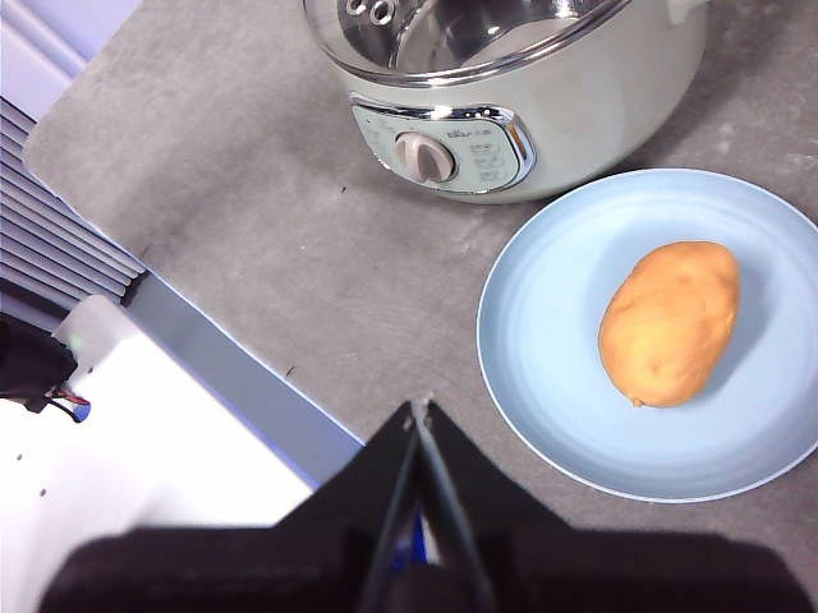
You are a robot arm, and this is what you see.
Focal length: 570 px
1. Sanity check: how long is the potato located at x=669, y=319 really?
Approximately 9.1 centimetres
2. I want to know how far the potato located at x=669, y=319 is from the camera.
Approximately 28.7 centimetres
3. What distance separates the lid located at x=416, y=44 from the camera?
Approximately 46.3 centimetres
